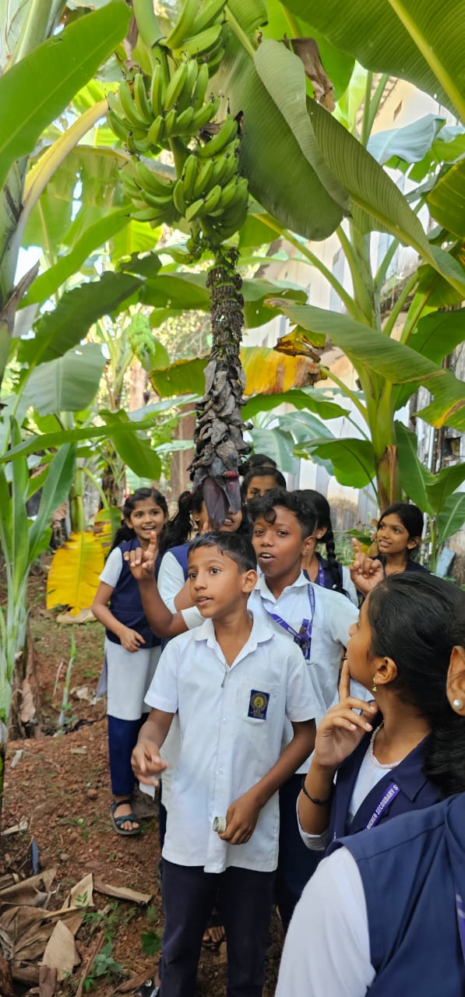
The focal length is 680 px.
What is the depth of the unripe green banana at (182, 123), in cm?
210.5
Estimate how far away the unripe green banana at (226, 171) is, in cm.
218.8
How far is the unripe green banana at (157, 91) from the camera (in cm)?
209.6
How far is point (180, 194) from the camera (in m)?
2.231
